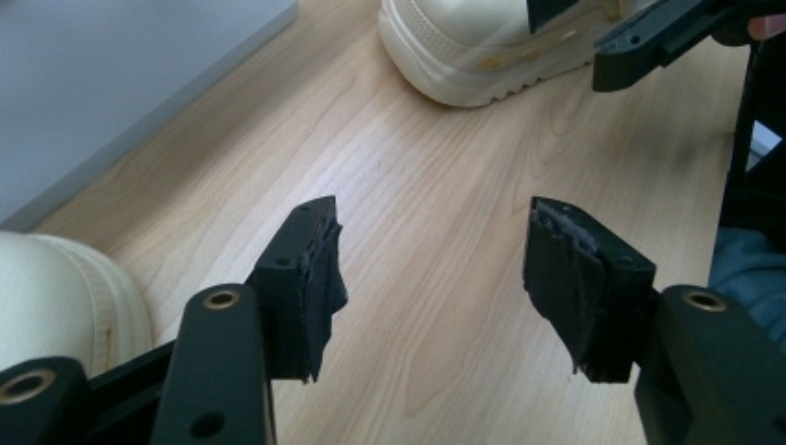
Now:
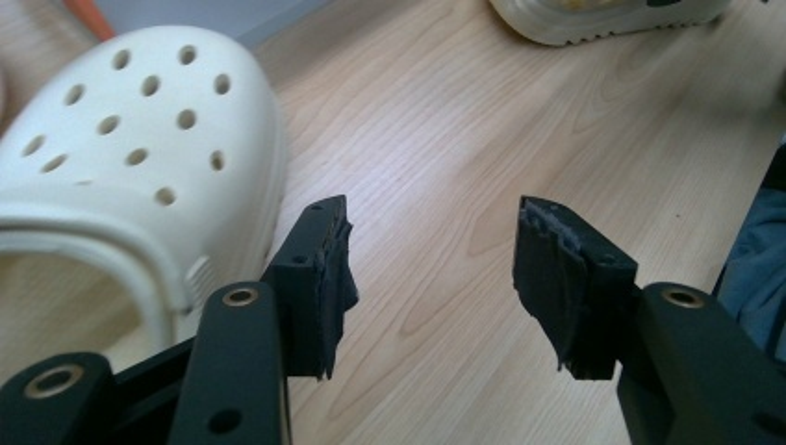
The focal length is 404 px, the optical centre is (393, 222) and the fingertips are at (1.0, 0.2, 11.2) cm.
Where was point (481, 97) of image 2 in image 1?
[400, 188]
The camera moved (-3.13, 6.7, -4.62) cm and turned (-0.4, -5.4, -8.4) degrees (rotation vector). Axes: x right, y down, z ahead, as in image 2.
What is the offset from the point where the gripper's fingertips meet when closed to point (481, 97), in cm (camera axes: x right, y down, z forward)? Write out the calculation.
Same point in image 1: (400, 188)
Lens distortion: small
Corrected for the turn = (400, 188) rotated by (0.4, 5.4, 8.4) degrees = (443, 189)
Parallax in y = 189 - 97 = 92 px
Pixels from centre = 189 - 222 = -33 px
Depth = (focal length * move down - pixels from centre * move ahead) / parallax = (404 * 6.7 - (-33) * (-4.62)) / 92 = (2706.8 - 152.46) / 92 = 2554.34 / 92 = 27.8 cm
Right of the camera = (x - centre x) * depth / focal length = (481 - 393) * 27.8 / 404 = 6.1 cm
Down from the camera = (y - centre y) * depth / focal length = (97 - 222) * 27.8 / 404 = -8.6 cm
From the fingertips = (right, down, depth) - fingertips = (6.1, -8.6, 27.8) - (1.0, 0.2, 11.2) = (5.1, -8.8, 16.6) cm
Between the fingers? no
